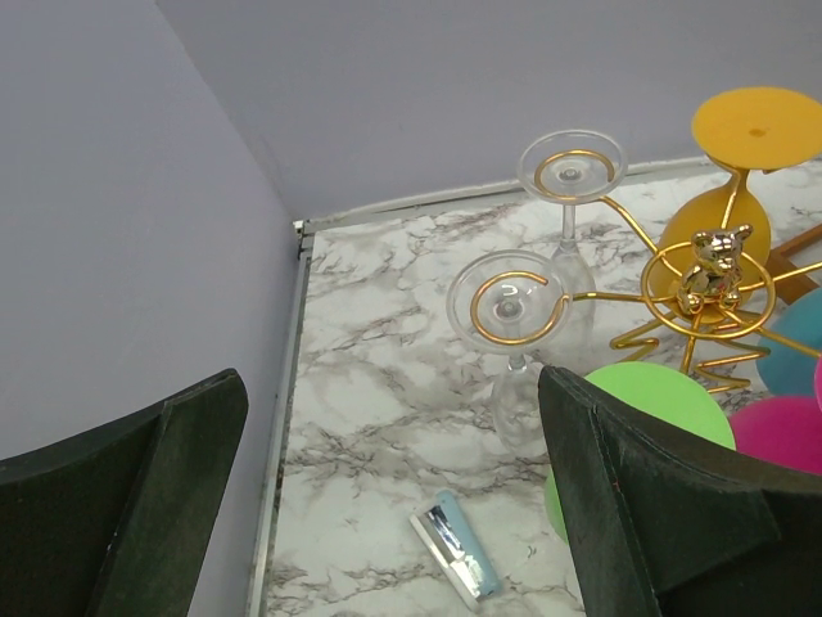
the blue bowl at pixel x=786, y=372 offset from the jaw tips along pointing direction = 4 in
